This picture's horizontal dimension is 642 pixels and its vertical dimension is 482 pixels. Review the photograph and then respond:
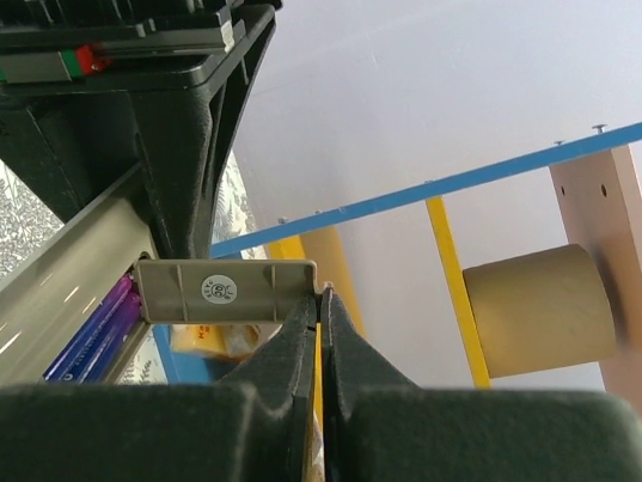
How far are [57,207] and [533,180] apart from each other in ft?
2.054

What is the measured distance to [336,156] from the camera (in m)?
0.704

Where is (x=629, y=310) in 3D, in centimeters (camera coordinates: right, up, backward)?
(24.3, -5.5, -36.5)

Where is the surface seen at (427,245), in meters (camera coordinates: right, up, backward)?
(0.159, -0.007, -0.703)

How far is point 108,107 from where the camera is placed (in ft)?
0.527

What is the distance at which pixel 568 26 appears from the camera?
1.989 feet

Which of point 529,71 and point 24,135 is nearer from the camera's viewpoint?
point 24,135

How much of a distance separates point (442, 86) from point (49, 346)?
2.093ft

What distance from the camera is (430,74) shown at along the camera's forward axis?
2.139 ft

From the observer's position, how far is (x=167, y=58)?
124mm

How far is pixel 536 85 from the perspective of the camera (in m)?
0.625

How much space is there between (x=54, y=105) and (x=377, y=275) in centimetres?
62.1

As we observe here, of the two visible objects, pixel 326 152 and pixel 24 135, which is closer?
pixel 24 135

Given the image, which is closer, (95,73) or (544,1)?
(95,73)

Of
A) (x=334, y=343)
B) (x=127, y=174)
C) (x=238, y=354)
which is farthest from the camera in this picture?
(x=238, y=354)

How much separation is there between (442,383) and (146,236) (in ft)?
2.208

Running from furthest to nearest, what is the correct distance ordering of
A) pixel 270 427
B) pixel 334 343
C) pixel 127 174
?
pixel 127 174 > pixel 334 343 > pixel 270 427

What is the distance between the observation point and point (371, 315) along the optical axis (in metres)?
0.742

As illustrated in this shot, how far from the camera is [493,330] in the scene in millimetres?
407

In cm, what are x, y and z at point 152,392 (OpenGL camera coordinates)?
(-1.2, -1.1, -3.4)

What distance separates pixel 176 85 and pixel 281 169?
609 millimetres

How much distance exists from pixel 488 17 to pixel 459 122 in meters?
0.140

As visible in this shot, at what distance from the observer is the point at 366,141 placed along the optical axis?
0.690m
